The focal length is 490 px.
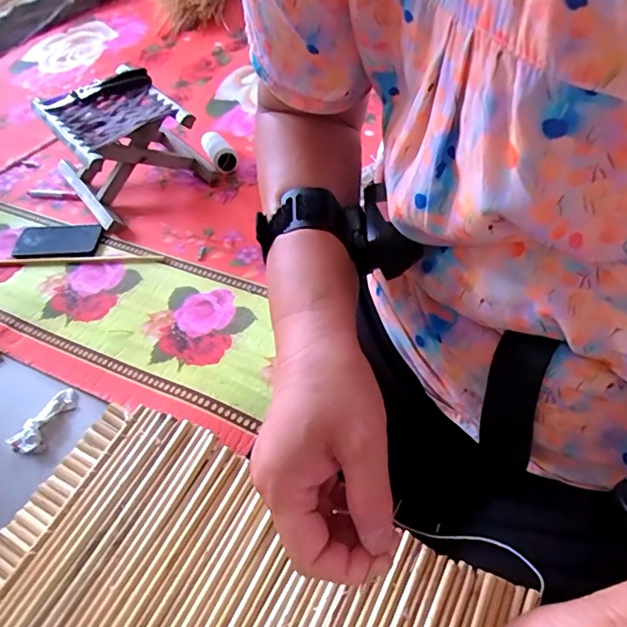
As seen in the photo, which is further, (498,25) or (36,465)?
(36,465)

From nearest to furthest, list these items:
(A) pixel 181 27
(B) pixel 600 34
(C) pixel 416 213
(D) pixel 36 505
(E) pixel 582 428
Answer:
(B) pixel 600 34 → (C) pixel 416 213 → (E) pixel 582 428 → (D) pixel 36 505 → (A) pixel 181 27

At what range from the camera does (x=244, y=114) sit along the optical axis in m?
1.18

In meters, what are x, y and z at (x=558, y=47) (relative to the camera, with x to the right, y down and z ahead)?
(0.083, -0.091, 0.166)

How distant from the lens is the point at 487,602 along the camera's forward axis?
0.28 m

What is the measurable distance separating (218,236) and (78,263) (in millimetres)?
259

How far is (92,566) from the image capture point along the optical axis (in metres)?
0.30

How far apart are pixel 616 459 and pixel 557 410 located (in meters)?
0.04

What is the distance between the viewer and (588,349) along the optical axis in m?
0.26

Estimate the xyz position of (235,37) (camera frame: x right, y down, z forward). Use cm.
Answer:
(-22.3, -79.0, 139.7)

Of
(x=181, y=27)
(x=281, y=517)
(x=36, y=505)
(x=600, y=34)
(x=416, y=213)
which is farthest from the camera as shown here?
(x=181, y=27)

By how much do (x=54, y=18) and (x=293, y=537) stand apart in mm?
1782

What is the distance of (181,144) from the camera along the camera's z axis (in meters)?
1.11

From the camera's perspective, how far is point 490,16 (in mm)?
179

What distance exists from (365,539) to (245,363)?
0.53 m

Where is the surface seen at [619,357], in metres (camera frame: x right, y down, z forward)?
(0.158, 0.023, 0.253)

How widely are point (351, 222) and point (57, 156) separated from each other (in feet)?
3.44

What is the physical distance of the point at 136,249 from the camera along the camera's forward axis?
914mm

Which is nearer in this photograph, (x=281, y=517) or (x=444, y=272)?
(x=281, y=517)

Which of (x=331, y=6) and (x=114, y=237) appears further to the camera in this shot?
(x=114, y=237)

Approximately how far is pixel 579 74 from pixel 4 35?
1743 millimetres

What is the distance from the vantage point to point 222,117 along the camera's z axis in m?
1.15

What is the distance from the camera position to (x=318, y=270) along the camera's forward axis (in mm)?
272
